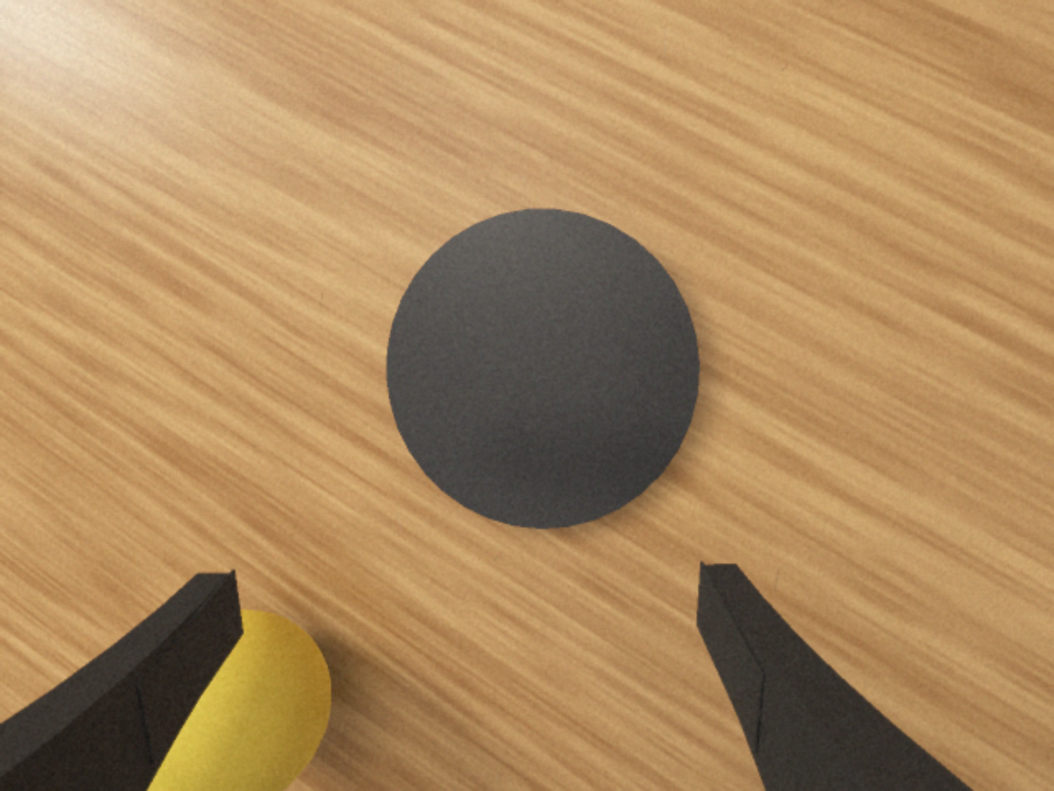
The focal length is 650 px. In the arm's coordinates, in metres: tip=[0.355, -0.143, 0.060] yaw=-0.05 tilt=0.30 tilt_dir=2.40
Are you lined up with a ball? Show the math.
Ball: at (254, 714)
Spot straight below the gripper: (546, 503)
Offset right in the picture ≈ -0.074 m
Offset up in the picture ≈ -0.051 m
Picture right, in the arm's axes = (cos(yaw), sin(yaw)) = (cos(-0.05), sin(-0.05)) = (0.999, -0.050)
Picture up, in the arm's axes = (-sin(yaw), cos(yaw)) = (0.050, 0.999)
Move = offset right × picture right + offset up × picture up = -0.074 × (0.999, -0.050) + (-0.051) × (0.050, 0.999) = (-0.076, -0.047) m
Goal = tip + move = (0.355, -0.143) + (-0.076, -0.047) = (0.279, -0.190) m
Length of the move = √((-0.076)² + (-0.047)²) = 0.089 m
Lined up (within 0.02 m)? 0.089 ≥ 0.02, so no
